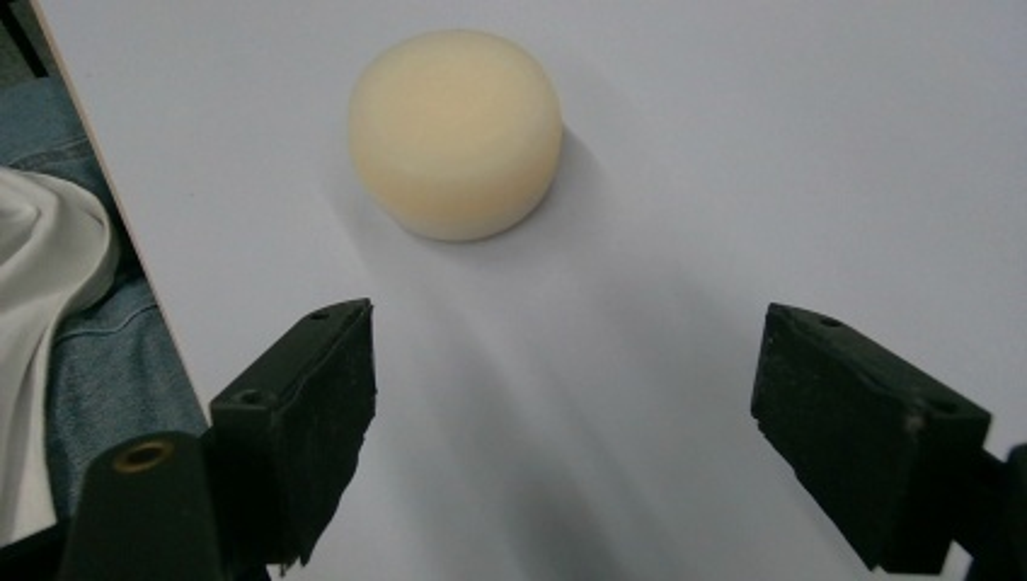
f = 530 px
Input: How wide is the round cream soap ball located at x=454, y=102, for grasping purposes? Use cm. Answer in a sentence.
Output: The width of the round cream soap ball located at x=454, y=102 is 6.2 cm.
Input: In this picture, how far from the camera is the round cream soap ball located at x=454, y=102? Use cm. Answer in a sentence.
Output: Measured from the camera, the round cream soap ball located at x=454, y=102 is 14.7 cm away.
